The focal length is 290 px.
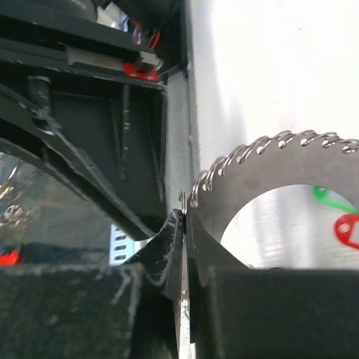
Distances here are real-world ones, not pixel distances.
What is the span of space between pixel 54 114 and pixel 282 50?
219 mm

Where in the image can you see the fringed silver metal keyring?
(299, 175)

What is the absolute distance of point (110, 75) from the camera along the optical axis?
14.1cm

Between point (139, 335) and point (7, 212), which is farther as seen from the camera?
point (7, 212)

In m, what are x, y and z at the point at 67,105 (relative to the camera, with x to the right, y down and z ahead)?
(-0.053, -0.035, 0.140)

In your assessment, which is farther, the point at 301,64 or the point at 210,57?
the point at 210,57

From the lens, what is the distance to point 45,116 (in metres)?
0.124

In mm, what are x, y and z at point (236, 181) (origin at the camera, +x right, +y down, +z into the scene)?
(31, 1, 158)

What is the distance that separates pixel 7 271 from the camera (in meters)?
0.034

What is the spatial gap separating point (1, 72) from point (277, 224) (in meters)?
0.198

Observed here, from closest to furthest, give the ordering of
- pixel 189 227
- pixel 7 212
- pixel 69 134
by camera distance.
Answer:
1. pixel 189 227
2. pixel 69 134
3. pixel 7 212

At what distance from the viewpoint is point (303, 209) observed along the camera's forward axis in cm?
21.6

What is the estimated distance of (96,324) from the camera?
0.099ft

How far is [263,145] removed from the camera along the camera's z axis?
0.151 m

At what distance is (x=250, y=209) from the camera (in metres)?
0.242

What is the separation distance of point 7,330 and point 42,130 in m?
0.114

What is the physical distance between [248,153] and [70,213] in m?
0.312

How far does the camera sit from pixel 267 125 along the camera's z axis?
0.253 m
